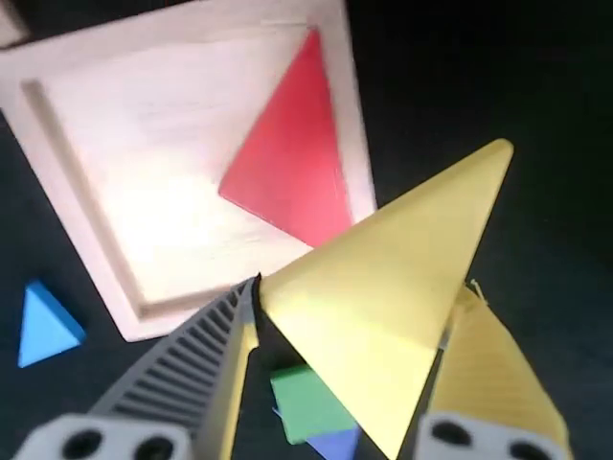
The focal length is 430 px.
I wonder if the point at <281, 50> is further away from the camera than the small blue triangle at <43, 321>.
no

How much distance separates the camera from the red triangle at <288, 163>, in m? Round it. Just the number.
0.16

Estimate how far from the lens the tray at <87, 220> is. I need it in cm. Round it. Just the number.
17

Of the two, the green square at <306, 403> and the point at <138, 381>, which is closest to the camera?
point at <138, 381>

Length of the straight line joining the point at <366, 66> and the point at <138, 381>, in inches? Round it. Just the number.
5

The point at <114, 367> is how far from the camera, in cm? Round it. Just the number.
21

